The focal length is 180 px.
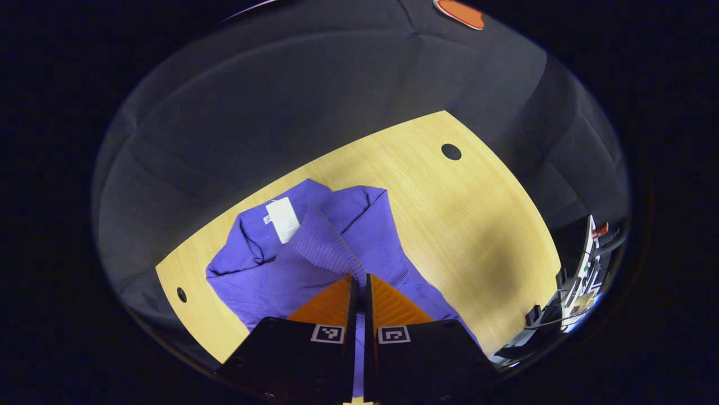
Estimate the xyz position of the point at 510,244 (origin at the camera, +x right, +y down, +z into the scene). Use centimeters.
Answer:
(37.6, 9.8, 31.9)

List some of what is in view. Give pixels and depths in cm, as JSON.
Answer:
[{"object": "purple knit garment", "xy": [252, 269], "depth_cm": 30.6}, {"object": "wooden table", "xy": [449, 213], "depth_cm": 35.0}, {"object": "white tag", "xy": [282, 220], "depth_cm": 35.6}]

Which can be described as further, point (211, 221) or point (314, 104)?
point (211, 221)

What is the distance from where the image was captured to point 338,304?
96 mm

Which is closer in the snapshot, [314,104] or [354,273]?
[354,273]

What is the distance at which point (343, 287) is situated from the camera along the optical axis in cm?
12.1

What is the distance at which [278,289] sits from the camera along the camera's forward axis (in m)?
0.295

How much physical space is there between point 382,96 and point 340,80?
112mm

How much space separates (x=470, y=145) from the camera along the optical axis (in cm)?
41.2

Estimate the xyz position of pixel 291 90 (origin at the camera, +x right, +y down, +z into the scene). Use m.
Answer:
(-0.081, -0.161, 0.160)

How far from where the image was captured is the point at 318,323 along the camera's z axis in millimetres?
72

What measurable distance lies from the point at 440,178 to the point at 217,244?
0.573 metres

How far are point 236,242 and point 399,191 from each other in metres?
0.389

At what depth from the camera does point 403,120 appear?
0.415 meters

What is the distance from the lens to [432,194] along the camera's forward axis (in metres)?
0.365

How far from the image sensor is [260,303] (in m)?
0.285

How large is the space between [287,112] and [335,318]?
0.851 feet

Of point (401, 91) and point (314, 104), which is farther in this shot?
point (401, 91)
